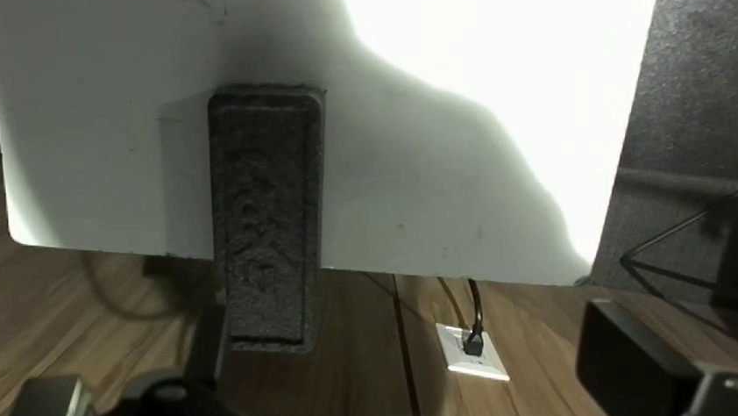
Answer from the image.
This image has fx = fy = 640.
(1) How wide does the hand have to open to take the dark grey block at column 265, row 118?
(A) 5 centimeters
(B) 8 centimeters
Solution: (A) 5 centimeters
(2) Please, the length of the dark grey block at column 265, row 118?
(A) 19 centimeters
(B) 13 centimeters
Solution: (B) 13 centimeters
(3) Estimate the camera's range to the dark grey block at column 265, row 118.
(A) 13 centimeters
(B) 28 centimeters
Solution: (B) 28 centimeters
